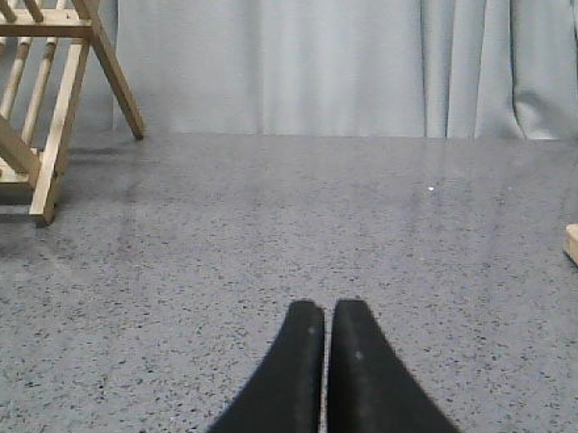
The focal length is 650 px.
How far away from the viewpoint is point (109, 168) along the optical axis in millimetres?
650

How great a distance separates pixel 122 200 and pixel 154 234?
0.089 meters

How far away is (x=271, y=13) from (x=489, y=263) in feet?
1.488

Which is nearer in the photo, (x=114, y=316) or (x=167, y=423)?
(x=167, y=423)

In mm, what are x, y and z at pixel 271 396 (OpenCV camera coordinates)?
(-2, 22, 83)

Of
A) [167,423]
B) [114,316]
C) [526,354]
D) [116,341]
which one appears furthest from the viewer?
[114,316]

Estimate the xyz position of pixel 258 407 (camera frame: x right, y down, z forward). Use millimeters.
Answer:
(-4, 23, 81)

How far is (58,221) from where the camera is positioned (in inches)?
20.33

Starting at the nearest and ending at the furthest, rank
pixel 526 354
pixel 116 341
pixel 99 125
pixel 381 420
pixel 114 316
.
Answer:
pixel 381 420
pixel 526 354
pixel 116 341
pixel 114 316
pixel 99 125

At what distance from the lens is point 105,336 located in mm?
352

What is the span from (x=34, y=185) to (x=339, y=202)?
0.781 feet

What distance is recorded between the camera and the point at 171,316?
37.0cm

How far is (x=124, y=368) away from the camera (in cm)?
32.5

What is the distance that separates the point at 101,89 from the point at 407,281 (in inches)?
20.23

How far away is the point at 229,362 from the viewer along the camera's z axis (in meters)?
0.326

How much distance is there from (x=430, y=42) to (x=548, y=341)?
0.491 meters

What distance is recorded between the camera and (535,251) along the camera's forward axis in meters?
0.446

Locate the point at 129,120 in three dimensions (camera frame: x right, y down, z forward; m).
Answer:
(-0.178, -0.108, 0.730)

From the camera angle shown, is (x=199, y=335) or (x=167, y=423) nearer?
(x=167, y=423)

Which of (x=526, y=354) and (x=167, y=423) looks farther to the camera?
(x=526, y=354)

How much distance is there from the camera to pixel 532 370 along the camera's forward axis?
0.314m

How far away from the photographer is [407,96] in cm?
76.0

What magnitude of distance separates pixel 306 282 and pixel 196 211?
0.155 m
